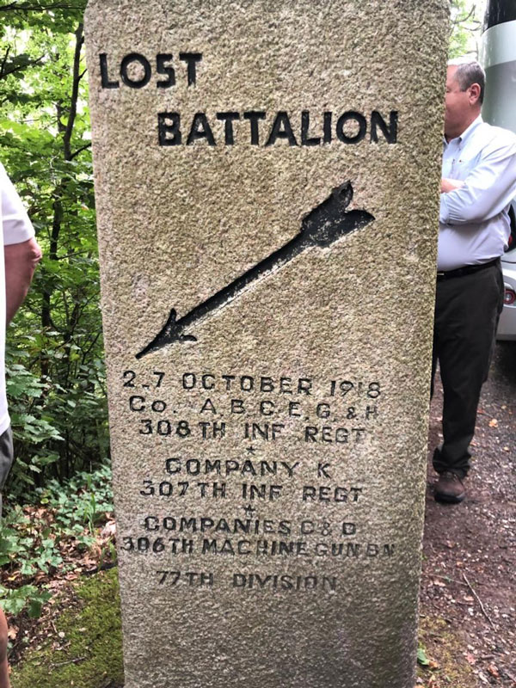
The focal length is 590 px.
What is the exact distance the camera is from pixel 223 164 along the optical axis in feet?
5.53

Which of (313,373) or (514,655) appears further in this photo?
(514,655)

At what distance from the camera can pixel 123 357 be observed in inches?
73.4

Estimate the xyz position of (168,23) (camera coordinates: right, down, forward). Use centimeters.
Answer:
(-24, -86, 160)

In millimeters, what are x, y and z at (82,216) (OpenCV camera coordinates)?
(-1288, -940, 4367)

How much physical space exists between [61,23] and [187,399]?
332 cm

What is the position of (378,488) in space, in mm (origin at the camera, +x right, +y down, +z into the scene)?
(396, 474, 1942)

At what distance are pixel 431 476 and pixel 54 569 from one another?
7.59 feet

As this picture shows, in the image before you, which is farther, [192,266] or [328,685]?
[328,685]

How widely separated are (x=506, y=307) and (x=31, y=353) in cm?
381

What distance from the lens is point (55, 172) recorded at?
3832mm

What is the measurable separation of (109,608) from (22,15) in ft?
12.4

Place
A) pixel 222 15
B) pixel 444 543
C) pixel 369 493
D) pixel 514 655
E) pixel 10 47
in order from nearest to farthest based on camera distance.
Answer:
pixel 222 15 < pixel 369 493 < pixel 514 655 < pixel 444 543 < pixel 10 47

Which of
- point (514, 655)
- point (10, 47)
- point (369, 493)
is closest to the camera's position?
point (369, 493)

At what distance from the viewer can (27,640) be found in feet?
8.52

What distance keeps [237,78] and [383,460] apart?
4.04 feet

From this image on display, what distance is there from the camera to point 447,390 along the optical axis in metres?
3.43

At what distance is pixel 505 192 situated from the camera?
2934 mm

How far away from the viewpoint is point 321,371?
184cm

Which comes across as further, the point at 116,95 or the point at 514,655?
the point at 514,655

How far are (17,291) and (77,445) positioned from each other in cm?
257

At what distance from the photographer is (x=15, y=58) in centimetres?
400

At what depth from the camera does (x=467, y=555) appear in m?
3.10
